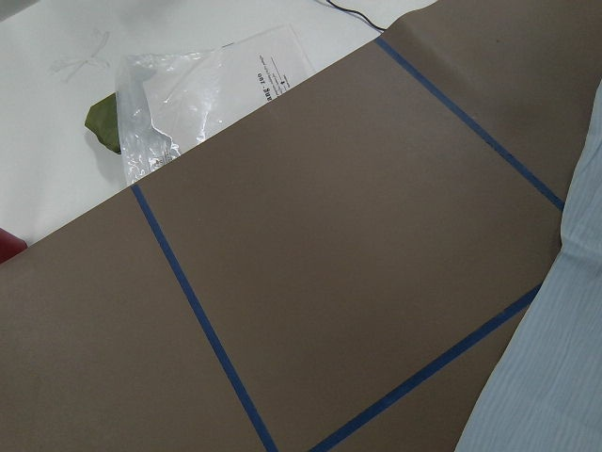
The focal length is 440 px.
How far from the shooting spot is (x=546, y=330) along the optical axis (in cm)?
43.3

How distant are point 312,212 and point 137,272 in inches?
8.83

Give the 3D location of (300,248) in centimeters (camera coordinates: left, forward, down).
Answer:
(0.1, 51.2, 2.3)

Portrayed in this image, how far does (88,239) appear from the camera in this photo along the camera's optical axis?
561 millimetres

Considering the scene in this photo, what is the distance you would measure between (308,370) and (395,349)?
93mm

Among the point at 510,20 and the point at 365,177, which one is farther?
the point at 510,20

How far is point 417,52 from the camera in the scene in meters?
0.610

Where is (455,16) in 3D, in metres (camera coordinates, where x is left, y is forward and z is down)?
(-0.222, 0.628, -0.305)

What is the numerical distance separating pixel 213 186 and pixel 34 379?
0.994 feet

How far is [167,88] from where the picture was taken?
0.776 m

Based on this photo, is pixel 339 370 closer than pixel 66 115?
Yes

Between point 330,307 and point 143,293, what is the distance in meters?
0.223

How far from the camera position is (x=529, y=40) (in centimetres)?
59.1

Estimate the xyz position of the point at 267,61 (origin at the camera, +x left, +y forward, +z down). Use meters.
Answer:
(0.061, 0.789, -0.301)

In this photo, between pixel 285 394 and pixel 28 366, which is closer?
pixel 285 394

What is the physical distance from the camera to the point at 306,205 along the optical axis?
0.535 metres

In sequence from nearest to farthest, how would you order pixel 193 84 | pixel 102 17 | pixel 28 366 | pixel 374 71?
pixel 28 366
pixel 374 71
pixel 193 84
pixel 102 17

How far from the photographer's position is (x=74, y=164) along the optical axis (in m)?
0.740

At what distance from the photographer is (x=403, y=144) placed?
0.551 m

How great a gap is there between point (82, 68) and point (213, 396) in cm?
70.9

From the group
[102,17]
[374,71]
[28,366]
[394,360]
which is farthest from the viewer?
[102,17]

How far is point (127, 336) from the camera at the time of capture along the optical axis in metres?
0.498

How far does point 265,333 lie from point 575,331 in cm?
31.2
